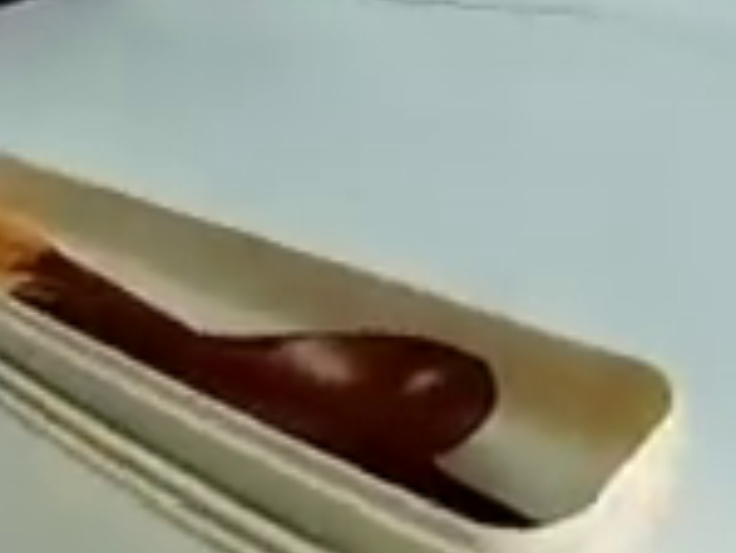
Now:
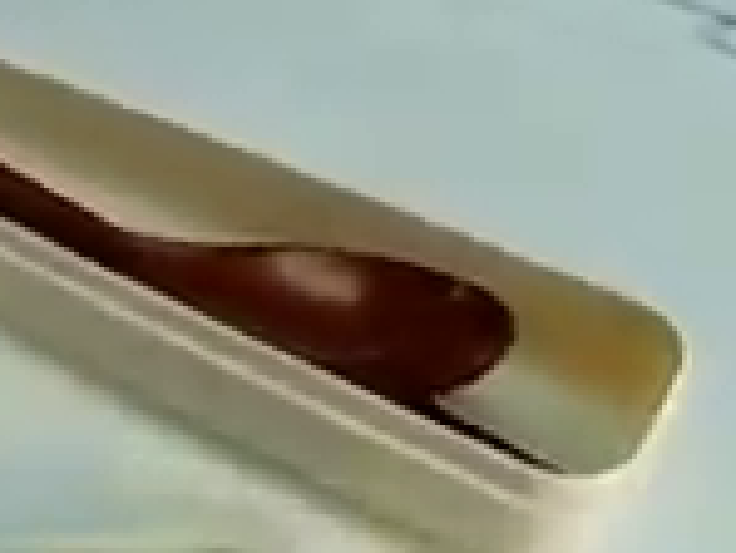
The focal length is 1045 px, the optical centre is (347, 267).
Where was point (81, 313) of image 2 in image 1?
[130, 405]
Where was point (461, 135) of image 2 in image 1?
[551, 213]
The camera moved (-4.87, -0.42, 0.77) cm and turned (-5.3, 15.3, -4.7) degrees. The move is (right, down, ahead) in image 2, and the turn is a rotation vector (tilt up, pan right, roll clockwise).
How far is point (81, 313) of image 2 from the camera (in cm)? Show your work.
Match in image 1: (130, 405)
Lens distortion: small
With the camera's turn undone = (130, 405) rotated by (5.3, -15.3, 4.7) degrees = (-191, 284)
Shift in x = -191 - 81 = -272 px
Pixels from centre = -191 - 347 = -538 px
Depth = (focal length * move right - pixels from centre * move ahead) / shift = (1045 * (-4.87) - (-538) * 0.77) / (-272) = (-5089.15 - (-414.26)) / (-272) = -4674.89 / (-272) = 17.2 cm
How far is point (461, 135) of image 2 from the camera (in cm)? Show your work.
Match in image 1: (551, 213)
Lens distortion: small
With the camera's turn undone = (551, 213) rotated by (5.3, -15.3, 4.7) degrees = (278, 122)
Shift in x = 278 - 461 = -183 px
Pixels from centre = 278 - 347 = -69 px
Depth = (focal length * move right - pixels from centre * move ahead) / shift = (1045 * (-4.87) - (-69) * 0.77) / (-183) = (-5089.15 - (-53.13)) / (-183) = -5036.02 / (-183) = 27.5 cm
